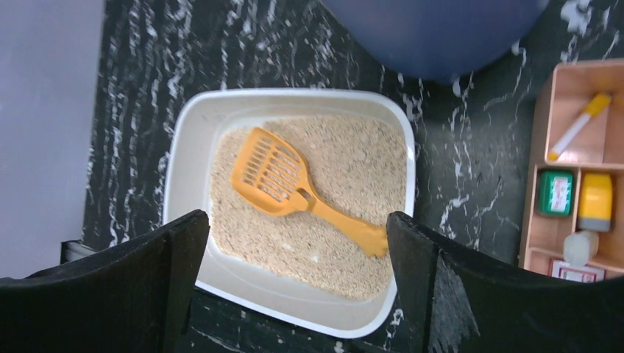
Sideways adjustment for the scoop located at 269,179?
Left 2.1 in.
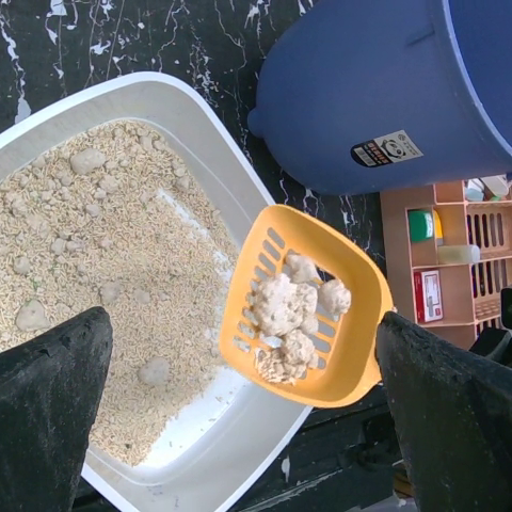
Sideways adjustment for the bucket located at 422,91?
Right 5.0 in.
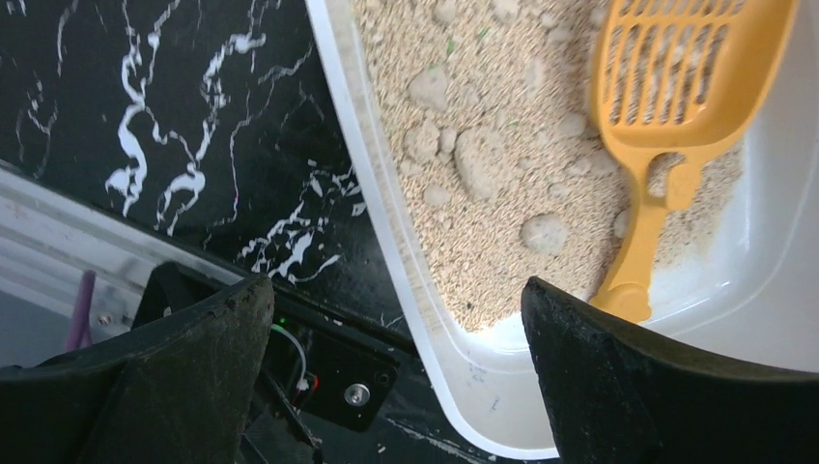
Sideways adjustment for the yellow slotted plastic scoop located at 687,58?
Right 6.9 in.
